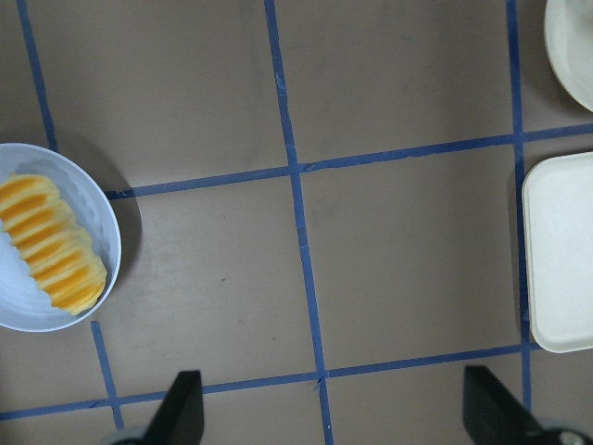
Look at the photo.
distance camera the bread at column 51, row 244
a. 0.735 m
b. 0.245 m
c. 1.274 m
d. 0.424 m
d. 0.424 m

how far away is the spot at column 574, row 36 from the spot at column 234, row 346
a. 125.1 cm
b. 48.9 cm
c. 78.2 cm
b. 48.9 cm

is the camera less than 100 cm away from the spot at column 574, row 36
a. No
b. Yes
b. Yes

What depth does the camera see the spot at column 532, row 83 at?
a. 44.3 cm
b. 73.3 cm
a. 44.3 cm

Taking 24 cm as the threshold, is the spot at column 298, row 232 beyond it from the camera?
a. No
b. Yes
b. Yes

